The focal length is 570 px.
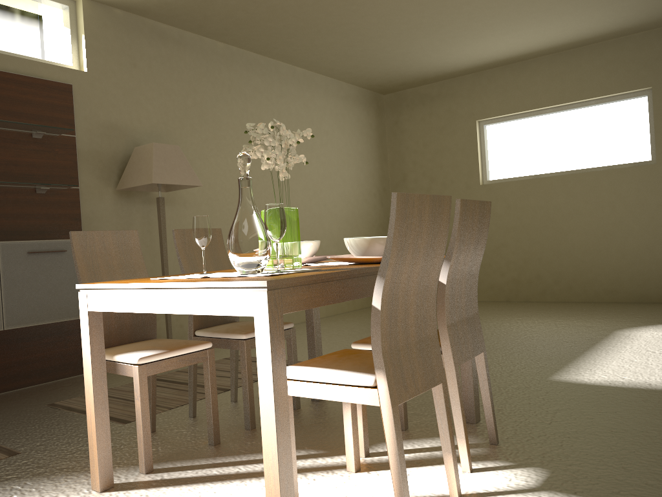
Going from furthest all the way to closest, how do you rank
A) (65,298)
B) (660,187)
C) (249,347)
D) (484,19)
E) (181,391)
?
(660,187), (484,19), (65,298), (181,391), (249,347)

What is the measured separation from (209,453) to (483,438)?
1197 millimetres

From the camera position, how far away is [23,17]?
14.3ft

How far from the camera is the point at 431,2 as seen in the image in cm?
517

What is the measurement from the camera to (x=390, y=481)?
2.10 meters

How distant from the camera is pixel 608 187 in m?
6.59

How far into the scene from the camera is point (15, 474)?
2.41 m

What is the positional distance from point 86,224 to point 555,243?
526cm

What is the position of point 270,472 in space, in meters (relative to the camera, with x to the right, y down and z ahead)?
(-0.17, 0.63, 1.62)

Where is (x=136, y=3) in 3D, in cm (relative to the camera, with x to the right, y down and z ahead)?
(-162, -205, 480)

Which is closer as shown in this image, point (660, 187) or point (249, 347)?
point (249, 347)

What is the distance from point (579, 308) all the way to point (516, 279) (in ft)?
3.43

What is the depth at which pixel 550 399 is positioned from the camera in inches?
118

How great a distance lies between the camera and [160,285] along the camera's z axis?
1879 mm

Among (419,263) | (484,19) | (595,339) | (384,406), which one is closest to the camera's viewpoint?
(384,406)

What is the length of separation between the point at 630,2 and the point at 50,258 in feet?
18.3

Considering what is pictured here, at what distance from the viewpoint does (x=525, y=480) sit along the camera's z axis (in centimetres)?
203

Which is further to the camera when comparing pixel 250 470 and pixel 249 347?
pixel 249 347

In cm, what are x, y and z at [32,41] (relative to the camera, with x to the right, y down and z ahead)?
(-229, -158, 440)

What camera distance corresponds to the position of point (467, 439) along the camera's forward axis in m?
2.14

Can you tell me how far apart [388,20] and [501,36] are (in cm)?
144

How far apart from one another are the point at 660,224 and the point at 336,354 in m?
5.60

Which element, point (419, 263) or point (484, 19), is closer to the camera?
point (419, 263)
